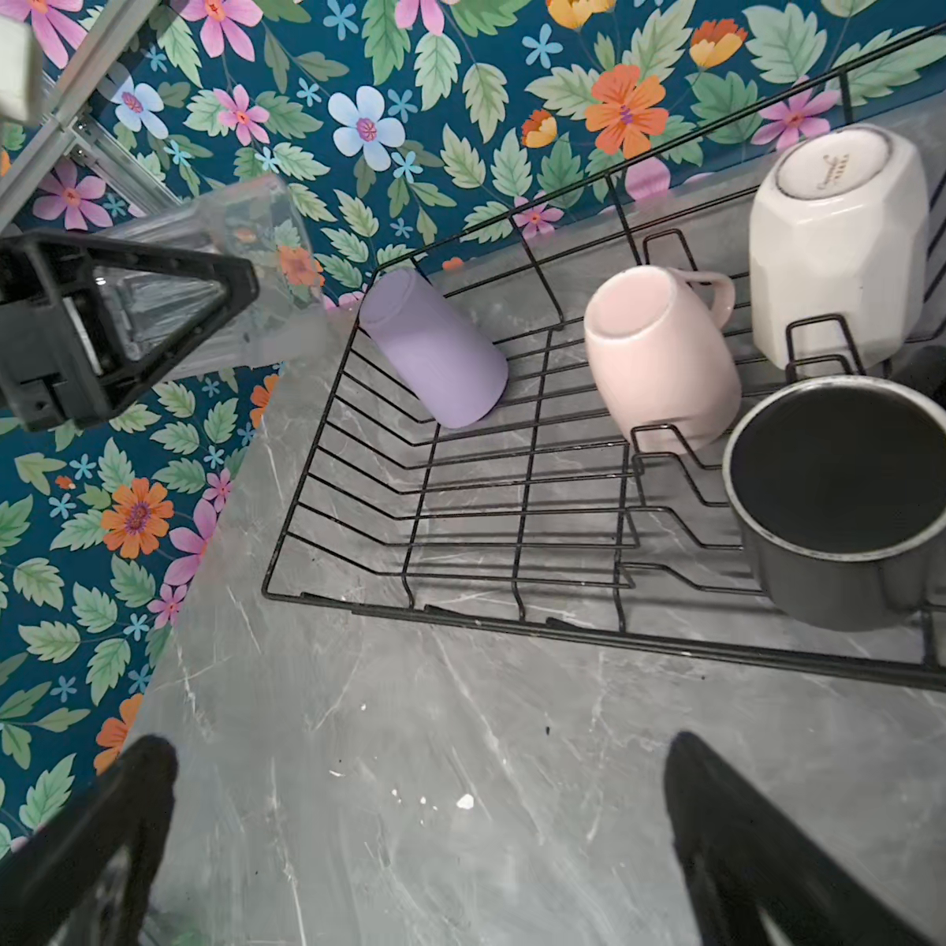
Compared with the lilac tumbler, the jaws are further to the left in the image.
The move from the lilac tumbler near 452,369 to the rack near 515,523 in camera left/right, up/down and forward/back is 5.2 cm right, 12.3 cm down and 0.8 cm back.
